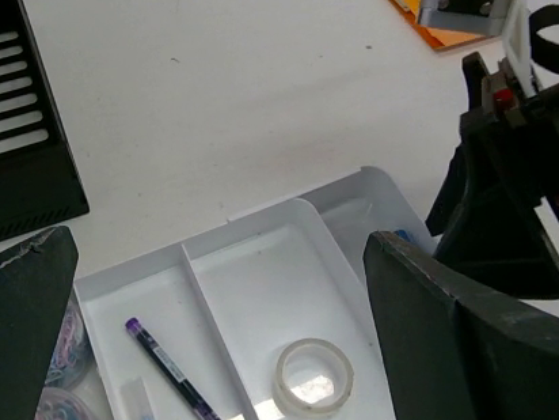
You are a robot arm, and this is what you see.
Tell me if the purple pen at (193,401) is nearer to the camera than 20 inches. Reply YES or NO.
YES
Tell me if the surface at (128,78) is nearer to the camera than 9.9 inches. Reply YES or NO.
NO
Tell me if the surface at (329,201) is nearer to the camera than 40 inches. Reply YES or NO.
YES
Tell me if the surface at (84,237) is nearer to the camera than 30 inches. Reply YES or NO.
YES
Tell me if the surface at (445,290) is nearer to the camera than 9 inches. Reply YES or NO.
YES
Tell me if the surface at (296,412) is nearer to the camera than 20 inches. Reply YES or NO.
YES
